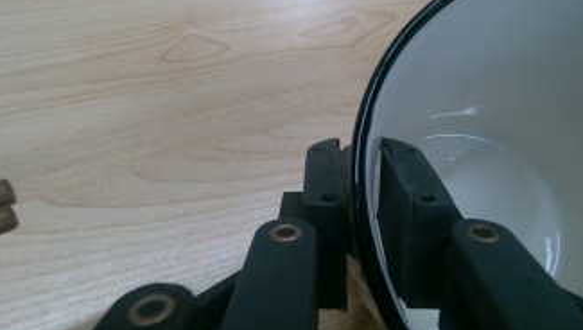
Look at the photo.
<question>Distance of the white mug at <551, 140> from the lens?</question>
<answer>15.1 cm.</answer>
<question>What is the depth value of pixel <117, 228>?</question>
<answer>14.2 cm.</answer>
<question>Report the depth value at pixel <343, 69>.</question>
<answer>19.3 cm.</answer>
